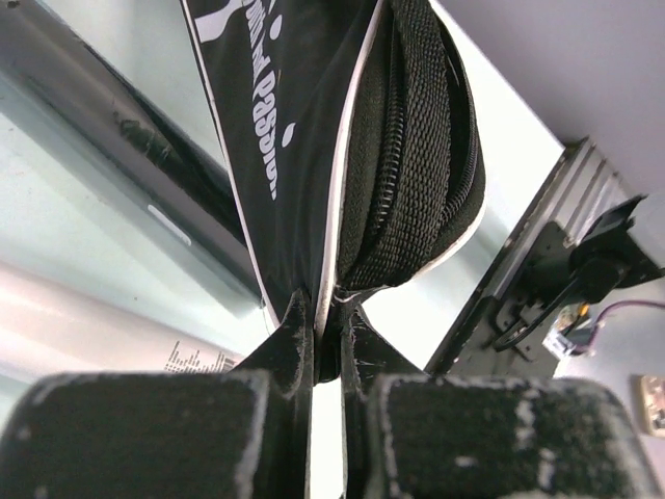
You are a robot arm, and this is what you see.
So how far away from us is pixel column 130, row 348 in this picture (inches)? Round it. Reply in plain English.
In camera coordinates, pixel column 130, row 348 has a depth of 10 in.

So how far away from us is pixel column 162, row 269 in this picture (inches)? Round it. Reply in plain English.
In camera coordinates, pixel column 162, row 269 has a depth of 13 in.

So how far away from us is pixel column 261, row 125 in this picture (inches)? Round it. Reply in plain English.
In camera coordinates, pixel column 261, row 125 has a depth of 7 in.

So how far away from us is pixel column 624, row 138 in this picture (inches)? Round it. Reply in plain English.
In camera coordinates, pixel column 624, row 138 has a depth of 25 in.

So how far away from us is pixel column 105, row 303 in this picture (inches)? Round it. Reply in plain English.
In camera coordinates, pixel column 105, row 303 has a depth of 11 in.

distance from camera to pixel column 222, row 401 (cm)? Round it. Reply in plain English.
The camera is separated from pixel column 222, row 401 by 3 cm.

